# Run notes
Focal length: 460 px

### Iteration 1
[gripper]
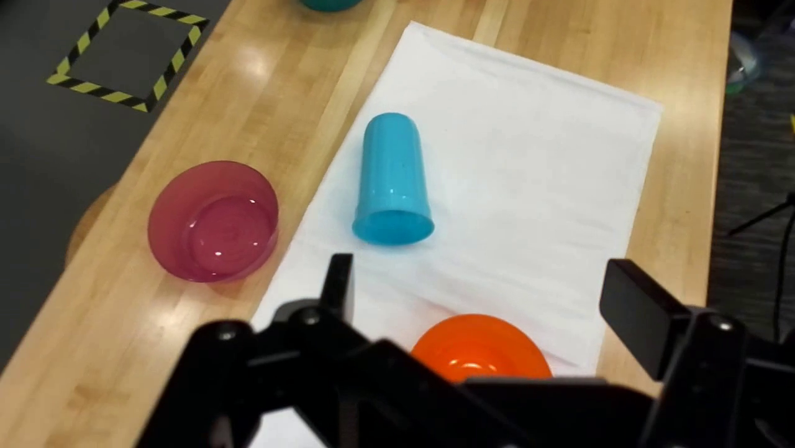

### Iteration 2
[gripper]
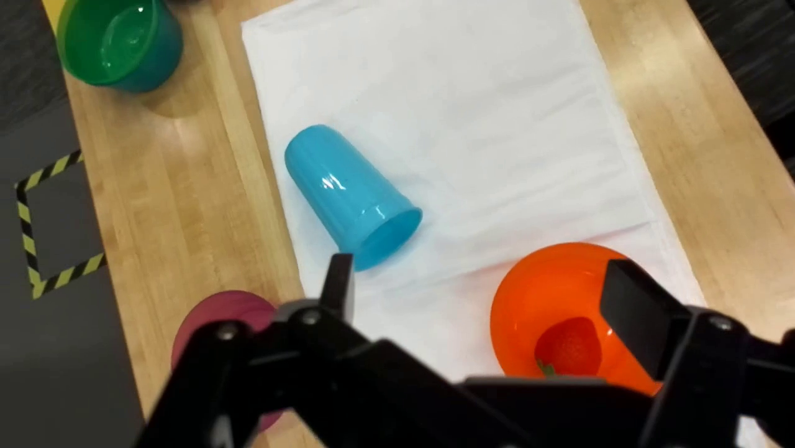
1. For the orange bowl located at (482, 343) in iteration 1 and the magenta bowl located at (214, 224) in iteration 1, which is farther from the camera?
magenta bowl
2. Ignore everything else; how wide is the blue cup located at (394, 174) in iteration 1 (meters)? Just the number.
0.062
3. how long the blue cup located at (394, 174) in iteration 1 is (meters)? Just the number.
0.133
